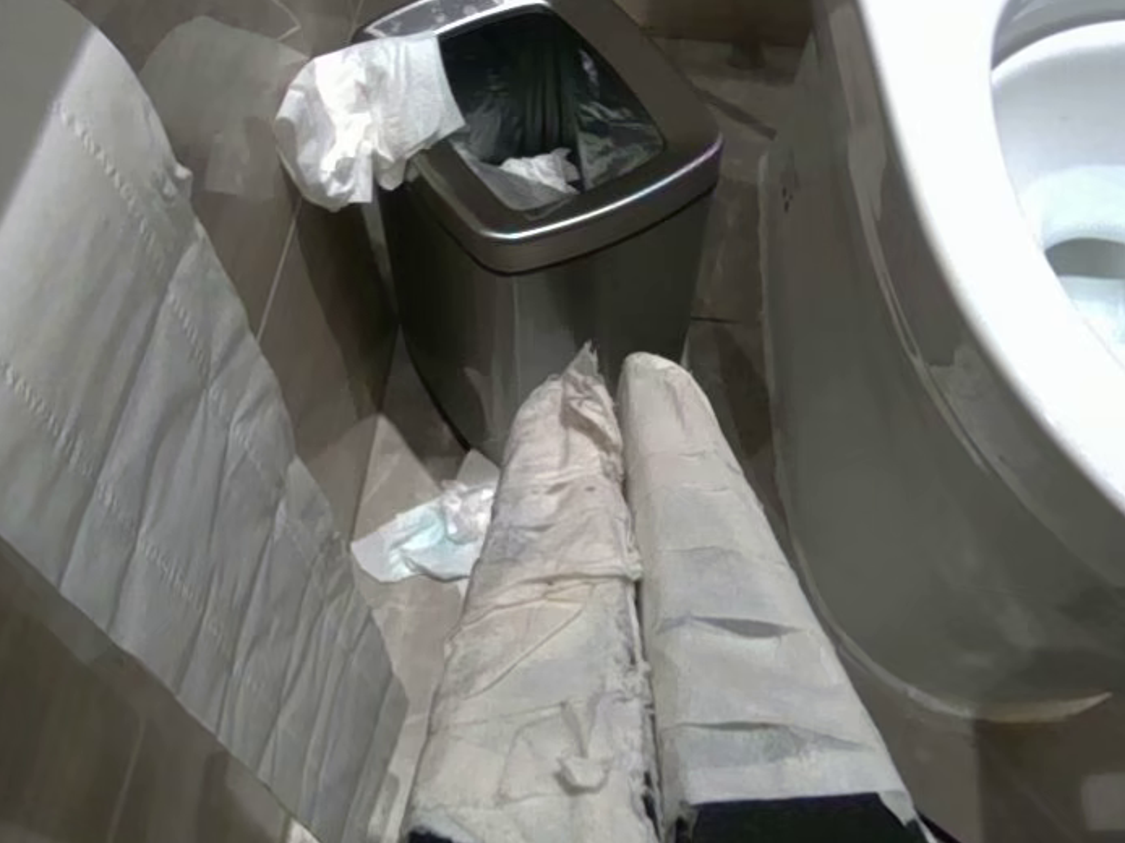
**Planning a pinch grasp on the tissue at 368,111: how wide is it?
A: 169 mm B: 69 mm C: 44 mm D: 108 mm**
D

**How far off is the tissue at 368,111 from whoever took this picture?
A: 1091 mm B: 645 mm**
B

